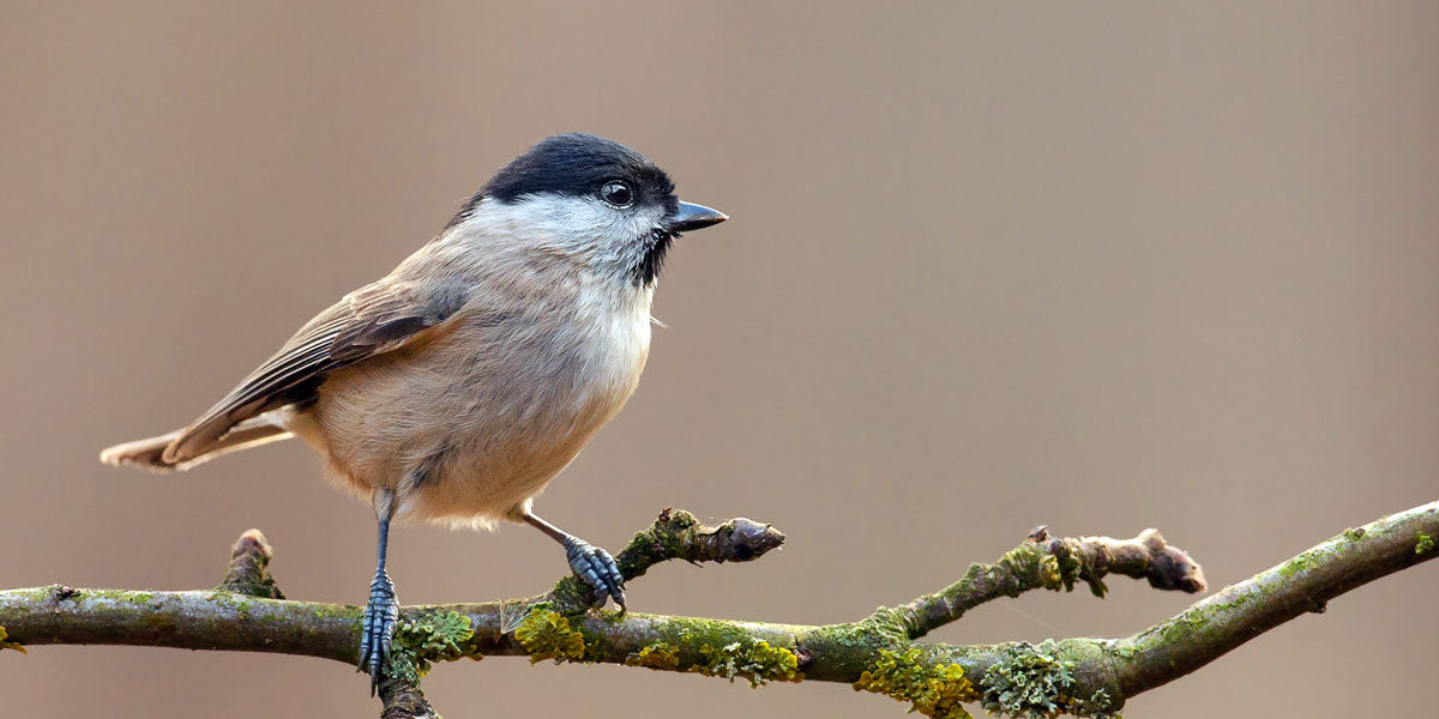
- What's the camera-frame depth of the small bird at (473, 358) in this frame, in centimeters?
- ~21.5 centimeters.
